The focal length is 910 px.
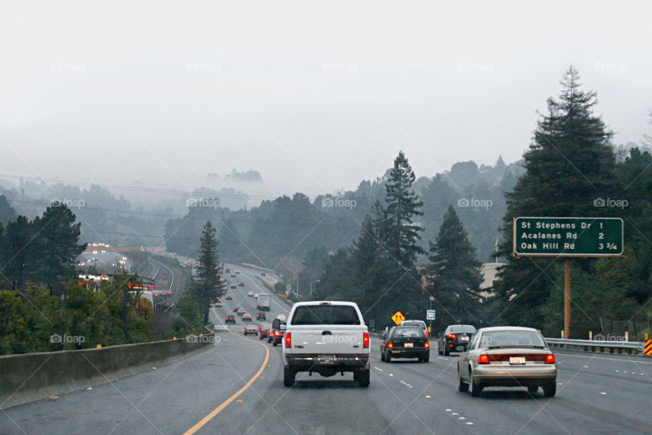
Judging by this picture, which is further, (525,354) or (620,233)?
(620,233)

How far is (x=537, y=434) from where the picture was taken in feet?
40.8

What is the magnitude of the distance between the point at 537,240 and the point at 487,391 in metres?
35.4

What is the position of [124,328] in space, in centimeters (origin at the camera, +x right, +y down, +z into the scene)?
(-1310, 723, 5950)

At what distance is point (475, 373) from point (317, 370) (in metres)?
4.54

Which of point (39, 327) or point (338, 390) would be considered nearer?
point (338, 390)

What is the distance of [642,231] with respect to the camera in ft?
262

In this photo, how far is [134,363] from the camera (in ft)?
95.4

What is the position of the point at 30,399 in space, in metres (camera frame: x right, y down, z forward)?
(-5.46, 3.36, 16.89)

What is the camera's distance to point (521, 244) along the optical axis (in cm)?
5453

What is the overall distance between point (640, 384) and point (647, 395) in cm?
365

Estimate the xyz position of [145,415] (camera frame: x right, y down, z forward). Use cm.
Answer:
(-297, 325, 1501)

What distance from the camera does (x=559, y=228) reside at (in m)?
54.6

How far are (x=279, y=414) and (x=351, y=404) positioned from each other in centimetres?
233

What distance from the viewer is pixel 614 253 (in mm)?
54250

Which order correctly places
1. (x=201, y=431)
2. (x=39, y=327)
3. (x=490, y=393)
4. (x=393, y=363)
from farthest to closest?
(x=39, y=327) > (x=393, y=363) > (x=490, y=393) > (x=201, y=431)

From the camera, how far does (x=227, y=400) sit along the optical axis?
58.7 feet

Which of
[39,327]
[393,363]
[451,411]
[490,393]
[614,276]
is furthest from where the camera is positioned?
[614,276]

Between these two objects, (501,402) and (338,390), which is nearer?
(501,402)

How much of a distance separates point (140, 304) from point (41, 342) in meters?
29.7

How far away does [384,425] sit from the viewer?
1360cm

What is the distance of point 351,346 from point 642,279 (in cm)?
5446

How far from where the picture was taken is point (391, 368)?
31375 mm
